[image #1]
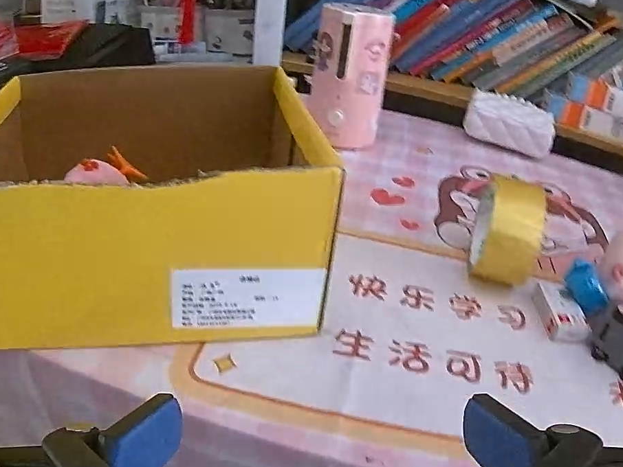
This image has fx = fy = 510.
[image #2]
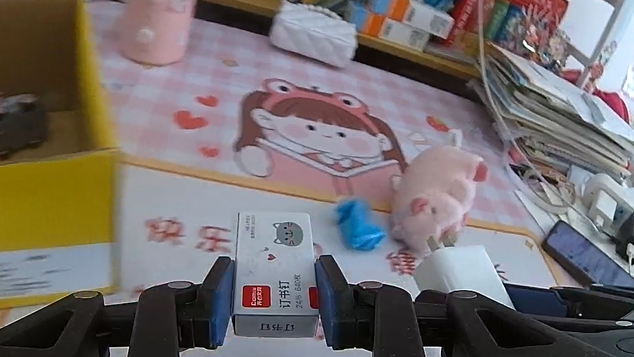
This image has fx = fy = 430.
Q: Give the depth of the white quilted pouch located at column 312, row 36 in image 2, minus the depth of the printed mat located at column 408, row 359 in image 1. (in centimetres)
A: 27.5
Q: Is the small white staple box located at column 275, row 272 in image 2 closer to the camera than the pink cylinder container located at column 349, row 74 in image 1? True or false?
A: True
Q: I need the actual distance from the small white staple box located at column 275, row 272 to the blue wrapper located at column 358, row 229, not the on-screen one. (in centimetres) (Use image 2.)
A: 21.4
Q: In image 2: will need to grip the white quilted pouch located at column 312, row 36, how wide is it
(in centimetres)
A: 12.6
